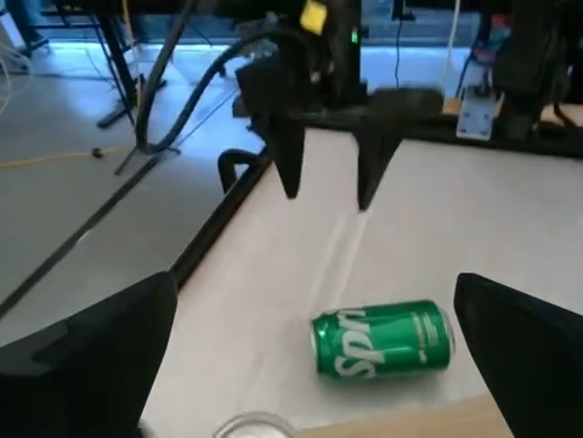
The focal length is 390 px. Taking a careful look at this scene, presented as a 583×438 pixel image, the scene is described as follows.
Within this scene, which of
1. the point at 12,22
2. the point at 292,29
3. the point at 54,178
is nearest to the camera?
the point at 292,29

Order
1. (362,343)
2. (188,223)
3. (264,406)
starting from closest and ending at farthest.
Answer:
(362,343) → (264,406) → (188,223)

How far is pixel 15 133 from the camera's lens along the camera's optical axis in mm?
2713

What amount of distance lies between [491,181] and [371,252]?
0.740 ft

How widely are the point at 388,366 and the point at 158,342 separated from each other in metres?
0.279

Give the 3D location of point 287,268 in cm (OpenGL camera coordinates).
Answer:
(-0.6, -6.2, -49.3)

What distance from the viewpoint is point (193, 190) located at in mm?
2036

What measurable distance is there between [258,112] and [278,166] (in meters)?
0.063

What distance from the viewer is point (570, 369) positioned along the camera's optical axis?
0.071m

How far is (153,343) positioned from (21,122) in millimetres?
3472

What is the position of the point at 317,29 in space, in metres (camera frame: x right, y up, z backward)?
(0.018, 0.134, -0.281)

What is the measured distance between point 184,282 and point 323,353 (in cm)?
22.1

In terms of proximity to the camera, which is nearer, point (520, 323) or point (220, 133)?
point (520, 323)

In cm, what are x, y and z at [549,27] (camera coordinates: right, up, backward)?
(32.5, 24.1, -51.6)

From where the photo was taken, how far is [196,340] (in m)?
0.425

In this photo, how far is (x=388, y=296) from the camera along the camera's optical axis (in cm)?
45.1

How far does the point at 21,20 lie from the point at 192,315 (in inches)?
178.88

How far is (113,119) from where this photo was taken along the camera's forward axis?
2.690m

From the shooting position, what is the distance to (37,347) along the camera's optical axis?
0.062m

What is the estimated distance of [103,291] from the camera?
1.565 m

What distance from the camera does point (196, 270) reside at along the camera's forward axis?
50.0 centimetres

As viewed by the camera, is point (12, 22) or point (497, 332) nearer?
point (497, 332)

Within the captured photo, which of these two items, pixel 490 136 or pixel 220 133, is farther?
pixel 220 133
